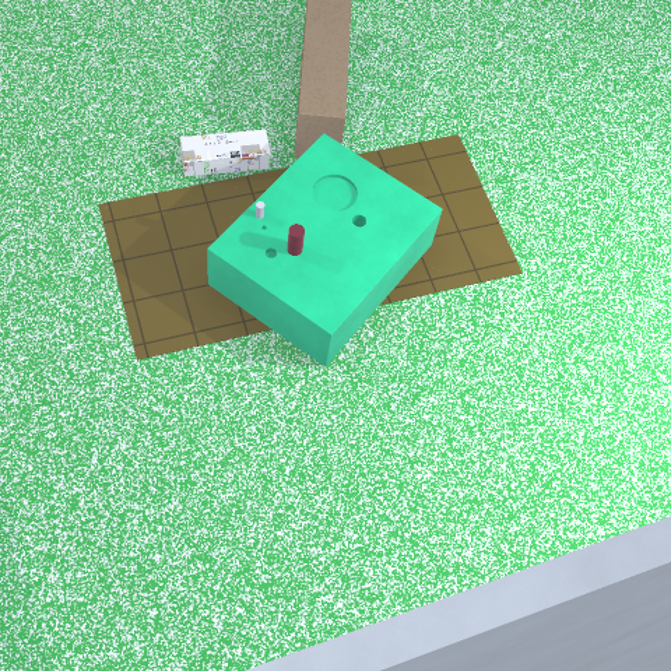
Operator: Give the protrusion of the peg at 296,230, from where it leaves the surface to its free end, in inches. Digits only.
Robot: 1.4
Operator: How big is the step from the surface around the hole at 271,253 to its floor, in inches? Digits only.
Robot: 0.3
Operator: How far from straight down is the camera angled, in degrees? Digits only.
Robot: 30
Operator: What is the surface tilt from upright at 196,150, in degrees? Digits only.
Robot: 90
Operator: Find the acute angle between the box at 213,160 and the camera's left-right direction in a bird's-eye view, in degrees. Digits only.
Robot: 11
